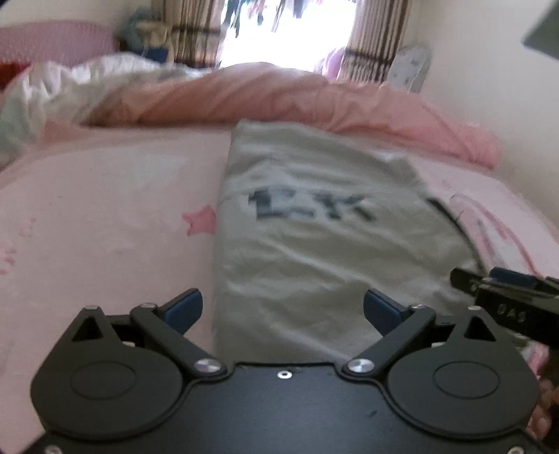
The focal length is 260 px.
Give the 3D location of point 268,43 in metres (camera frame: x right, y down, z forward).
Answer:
(-0.229, -2.269, 2.659)

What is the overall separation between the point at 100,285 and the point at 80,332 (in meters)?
0.154

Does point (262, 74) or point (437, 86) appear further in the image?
point (437, 86)

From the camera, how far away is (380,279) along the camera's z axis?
0.184 metres

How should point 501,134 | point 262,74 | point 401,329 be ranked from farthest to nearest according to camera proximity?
point 501,134 → point 262,74 → point 401,329

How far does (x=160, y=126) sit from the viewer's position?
0.560m

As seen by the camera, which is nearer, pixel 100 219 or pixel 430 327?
pixel 430 327

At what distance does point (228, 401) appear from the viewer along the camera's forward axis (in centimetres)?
4.7

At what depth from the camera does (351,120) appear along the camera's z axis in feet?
2.265

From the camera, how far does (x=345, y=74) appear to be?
2.128 metres

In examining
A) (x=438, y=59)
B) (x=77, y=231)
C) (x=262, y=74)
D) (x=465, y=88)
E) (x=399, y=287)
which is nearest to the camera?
(x=399, y=287)

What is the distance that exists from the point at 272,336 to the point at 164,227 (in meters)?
0.183

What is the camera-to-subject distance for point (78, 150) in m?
0.372

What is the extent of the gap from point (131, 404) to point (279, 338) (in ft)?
0.357

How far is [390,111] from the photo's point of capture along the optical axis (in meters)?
0.745

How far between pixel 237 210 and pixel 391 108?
0.752 meters

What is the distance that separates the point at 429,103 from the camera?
0.786 meters

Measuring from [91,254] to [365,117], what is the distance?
74.1 cm

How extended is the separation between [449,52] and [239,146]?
7.539 feet

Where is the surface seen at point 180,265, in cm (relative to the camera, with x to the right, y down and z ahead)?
(-9.9, 3.8, 22.5)

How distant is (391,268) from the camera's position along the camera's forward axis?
0.195 metres

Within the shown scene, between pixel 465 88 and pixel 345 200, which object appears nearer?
pixel 345 200

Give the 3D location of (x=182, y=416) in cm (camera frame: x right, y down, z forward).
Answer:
(-2.2, 4.0, 4.0)
